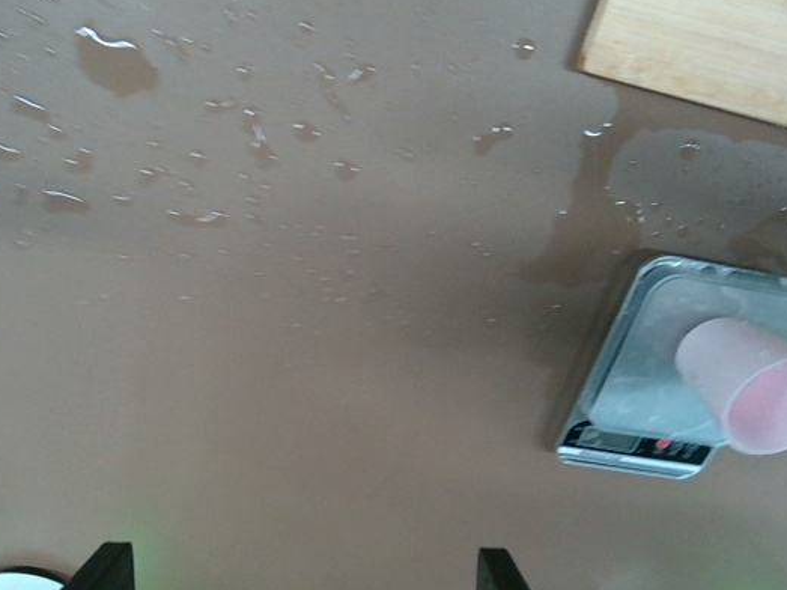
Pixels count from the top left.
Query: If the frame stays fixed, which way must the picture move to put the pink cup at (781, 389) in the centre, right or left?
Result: Left.
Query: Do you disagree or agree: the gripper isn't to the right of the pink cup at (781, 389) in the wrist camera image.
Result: Agree.
